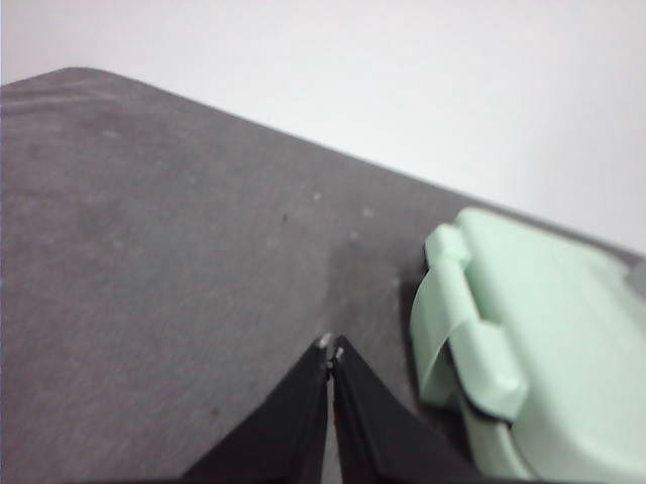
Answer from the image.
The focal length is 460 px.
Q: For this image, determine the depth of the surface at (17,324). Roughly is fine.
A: That's 26 centimeters.
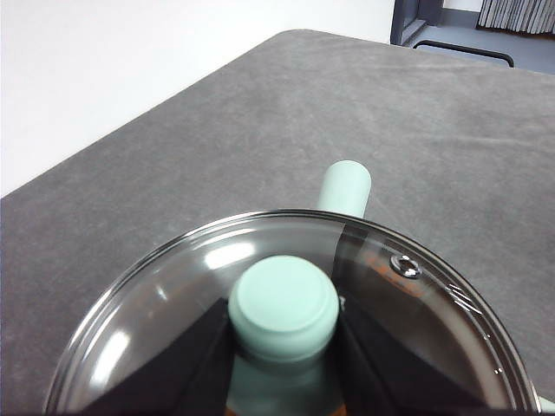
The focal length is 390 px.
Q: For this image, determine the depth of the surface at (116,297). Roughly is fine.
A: That's 16 centimeters.
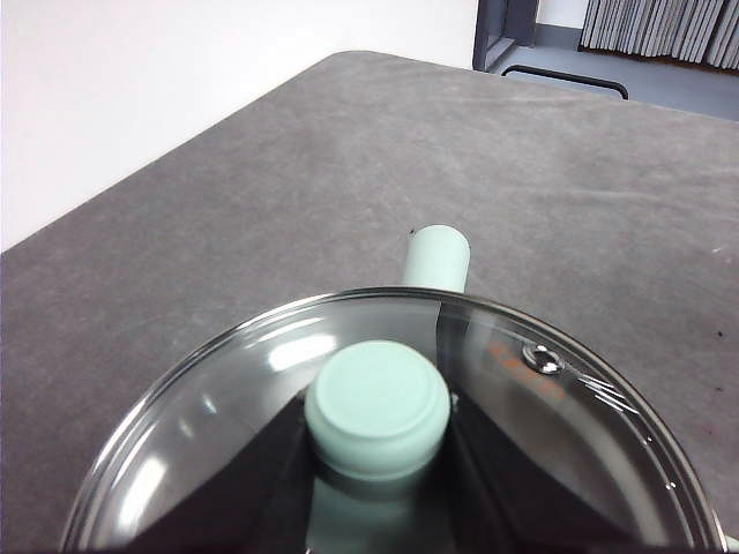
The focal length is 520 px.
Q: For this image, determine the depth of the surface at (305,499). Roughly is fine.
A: That's 10 centimeters.
